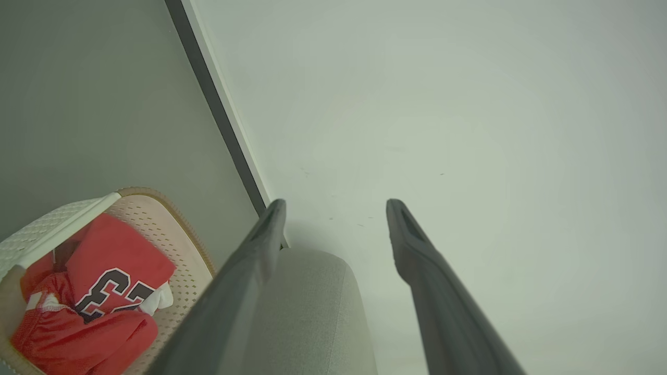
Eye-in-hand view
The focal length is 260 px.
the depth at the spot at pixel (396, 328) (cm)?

approx. 108.2 centimetres

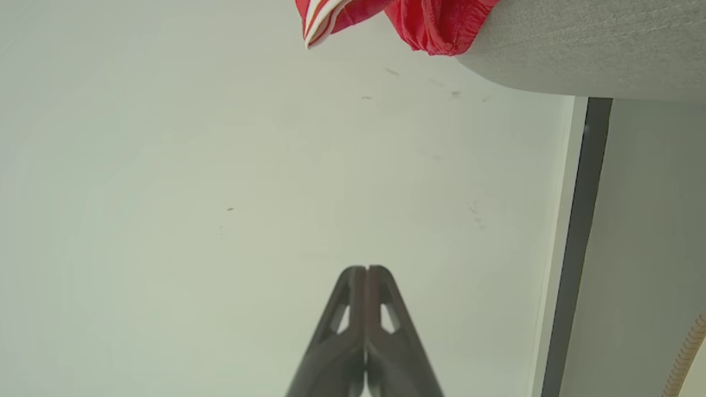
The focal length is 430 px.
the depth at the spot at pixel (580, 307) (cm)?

approx. 69.9 centimetres

